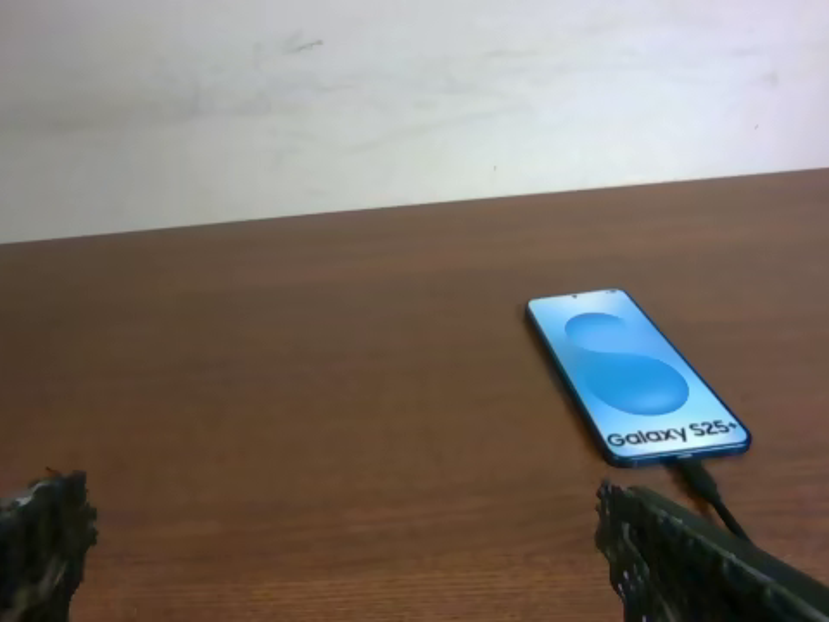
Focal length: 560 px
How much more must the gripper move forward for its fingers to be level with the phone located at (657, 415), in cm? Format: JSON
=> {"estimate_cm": 18.5}
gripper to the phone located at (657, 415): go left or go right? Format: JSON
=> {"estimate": "right"}
